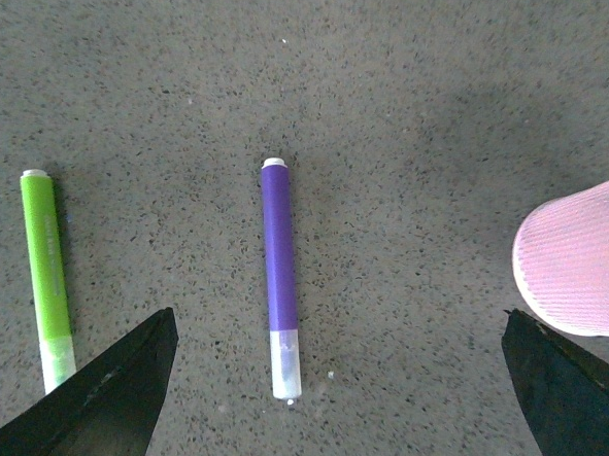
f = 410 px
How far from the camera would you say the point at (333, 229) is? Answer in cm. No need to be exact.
Approximately 24 cm.
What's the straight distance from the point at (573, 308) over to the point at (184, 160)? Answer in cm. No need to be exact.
Approximately 22 cm.
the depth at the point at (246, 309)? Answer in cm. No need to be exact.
Approximately 23 cm.
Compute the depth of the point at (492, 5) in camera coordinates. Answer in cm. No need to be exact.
Approximately 27 cm.
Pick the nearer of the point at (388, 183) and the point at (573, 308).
The point at (573, 308).
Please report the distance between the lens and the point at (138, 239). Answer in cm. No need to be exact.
Approximately 23 cm.
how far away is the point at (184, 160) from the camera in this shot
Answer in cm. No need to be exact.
Approximately 24 cm.
